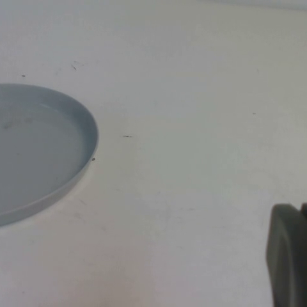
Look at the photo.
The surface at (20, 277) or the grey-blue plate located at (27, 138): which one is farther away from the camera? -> The grey-blue plate located at (27, 138).
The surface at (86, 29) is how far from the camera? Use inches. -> 21.8 inches.
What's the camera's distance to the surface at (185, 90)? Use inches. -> 17.6 inches.
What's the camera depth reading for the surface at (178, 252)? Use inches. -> 10.7 inches.
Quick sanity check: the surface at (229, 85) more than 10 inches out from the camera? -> Yes.
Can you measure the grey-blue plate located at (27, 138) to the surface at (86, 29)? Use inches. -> 10.1 inches.
